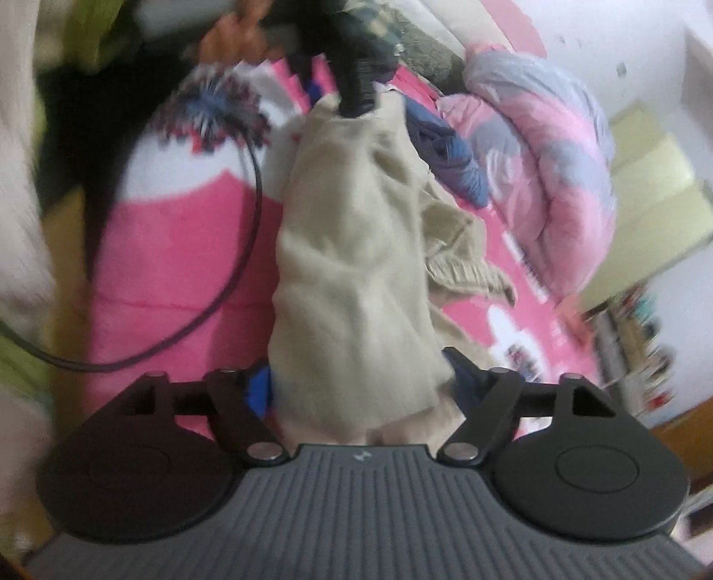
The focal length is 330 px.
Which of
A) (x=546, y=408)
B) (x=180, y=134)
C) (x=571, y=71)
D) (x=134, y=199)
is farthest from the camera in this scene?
(x=571, y=71)

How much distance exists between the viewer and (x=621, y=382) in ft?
5.38

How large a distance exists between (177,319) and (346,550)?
6.75 inches

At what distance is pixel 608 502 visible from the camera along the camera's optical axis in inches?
1.43

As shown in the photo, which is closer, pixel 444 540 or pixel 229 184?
pixel 444 540

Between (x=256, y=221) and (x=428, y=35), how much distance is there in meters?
1.25

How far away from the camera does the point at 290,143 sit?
12.85 inches

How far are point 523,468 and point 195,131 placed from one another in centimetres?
30.8

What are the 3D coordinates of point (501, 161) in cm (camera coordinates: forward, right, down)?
(82.6, 38.2, -32.6)

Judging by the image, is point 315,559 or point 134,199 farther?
point 134,199

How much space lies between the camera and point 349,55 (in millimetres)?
197

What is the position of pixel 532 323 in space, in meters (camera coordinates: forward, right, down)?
(0.623, 0.350, 0.090)

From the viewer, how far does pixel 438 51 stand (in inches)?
38.57

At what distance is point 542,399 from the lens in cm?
8.1

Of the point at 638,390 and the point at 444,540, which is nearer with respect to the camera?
the point at 444,540

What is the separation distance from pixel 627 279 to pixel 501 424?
236.6 cm

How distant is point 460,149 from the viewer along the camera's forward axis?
1.778 feet

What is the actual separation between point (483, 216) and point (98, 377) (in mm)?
755

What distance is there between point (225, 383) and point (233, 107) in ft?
1.00

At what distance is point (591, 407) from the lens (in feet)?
0.23

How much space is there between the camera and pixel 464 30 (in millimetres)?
1054

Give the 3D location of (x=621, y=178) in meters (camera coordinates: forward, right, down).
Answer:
(1.692, 1.765, -0.693)

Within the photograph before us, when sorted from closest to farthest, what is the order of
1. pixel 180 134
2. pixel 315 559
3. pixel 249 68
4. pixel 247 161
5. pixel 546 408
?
1. pixel 315 559
2. pixel 546 408
3. pixel 180 134
4. pixel 247 161
5. pixel 249 68
